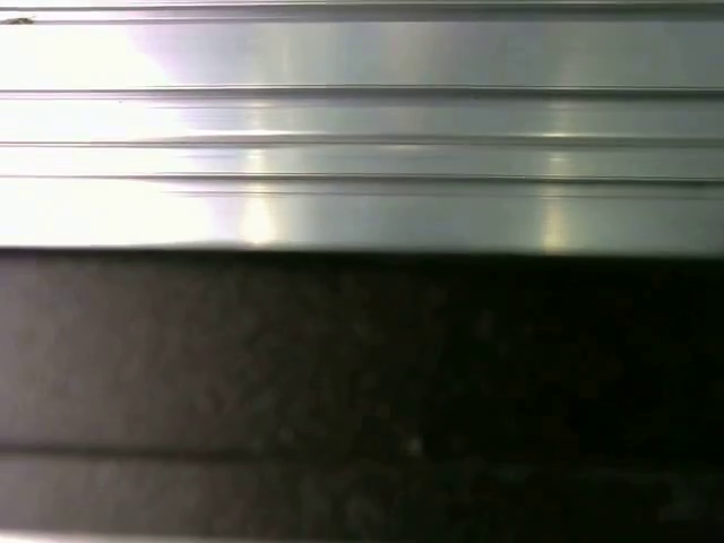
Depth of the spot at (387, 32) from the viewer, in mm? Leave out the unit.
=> 199
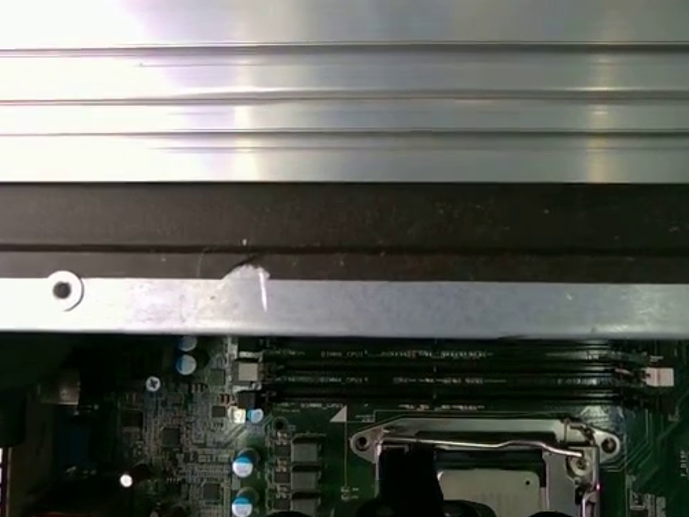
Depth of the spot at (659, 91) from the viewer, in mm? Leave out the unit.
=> 234
